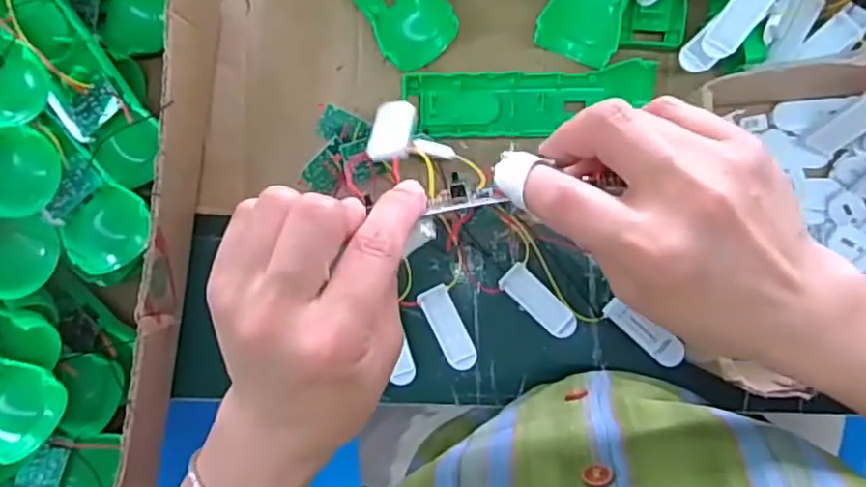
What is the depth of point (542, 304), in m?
0.443
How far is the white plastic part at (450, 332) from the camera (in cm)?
45.2
